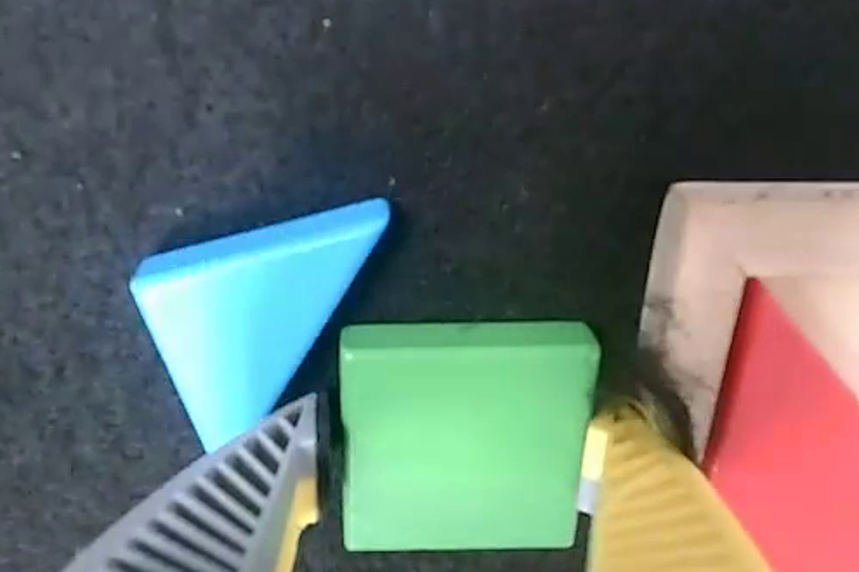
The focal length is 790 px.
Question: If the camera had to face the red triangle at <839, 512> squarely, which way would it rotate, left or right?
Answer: Right.

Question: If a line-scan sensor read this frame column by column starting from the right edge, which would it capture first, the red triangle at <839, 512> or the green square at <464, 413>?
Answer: The red triangle.

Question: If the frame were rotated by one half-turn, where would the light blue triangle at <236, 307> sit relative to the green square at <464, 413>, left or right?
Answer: Right.

